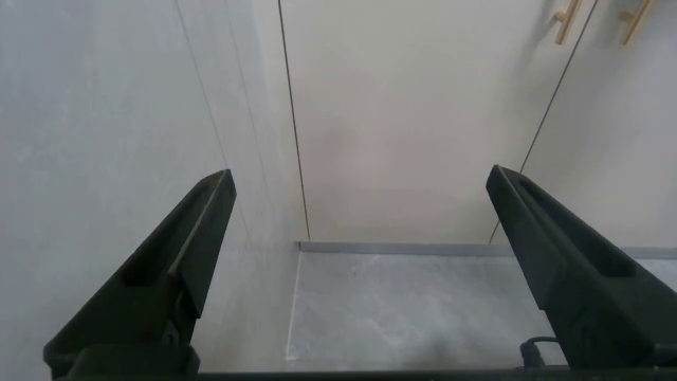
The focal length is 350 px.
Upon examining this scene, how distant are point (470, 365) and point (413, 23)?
61.5 centimetres

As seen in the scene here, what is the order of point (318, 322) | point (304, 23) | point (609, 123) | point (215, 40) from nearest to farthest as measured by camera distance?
point (215, 40)
point (304, 23)
point (609, 123)
point (318, 322)

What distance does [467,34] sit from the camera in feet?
1.42

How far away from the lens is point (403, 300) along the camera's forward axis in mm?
746

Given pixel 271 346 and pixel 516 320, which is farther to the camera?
pixel 516 320

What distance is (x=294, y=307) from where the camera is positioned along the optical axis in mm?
727

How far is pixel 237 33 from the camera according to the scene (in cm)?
35.3

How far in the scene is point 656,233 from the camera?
743 millimetres

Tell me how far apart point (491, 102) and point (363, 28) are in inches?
8.72

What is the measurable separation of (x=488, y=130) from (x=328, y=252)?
1.501ft

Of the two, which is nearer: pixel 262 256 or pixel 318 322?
pixel 262 256

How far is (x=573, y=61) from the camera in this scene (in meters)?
0.47

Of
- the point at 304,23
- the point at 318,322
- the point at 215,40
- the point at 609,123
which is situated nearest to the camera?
the point at 215,40

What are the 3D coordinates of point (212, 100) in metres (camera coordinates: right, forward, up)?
(-0.107, 0.293, 0.080)

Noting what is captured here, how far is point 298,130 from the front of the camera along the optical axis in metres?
0.53

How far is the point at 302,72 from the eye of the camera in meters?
0.46

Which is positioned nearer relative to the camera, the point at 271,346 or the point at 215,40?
the point at 215,40

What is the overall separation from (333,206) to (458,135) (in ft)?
0.84

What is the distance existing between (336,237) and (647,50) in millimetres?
571

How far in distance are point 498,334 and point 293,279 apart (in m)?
0.43

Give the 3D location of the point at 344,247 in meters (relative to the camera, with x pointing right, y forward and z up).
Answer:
(0.014, 0.822, -0.125)

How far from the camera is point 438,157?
0.58 meters

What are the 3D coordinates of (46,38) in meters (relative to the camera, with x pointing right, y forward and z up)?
(-0.127, 0.149, 0.068)
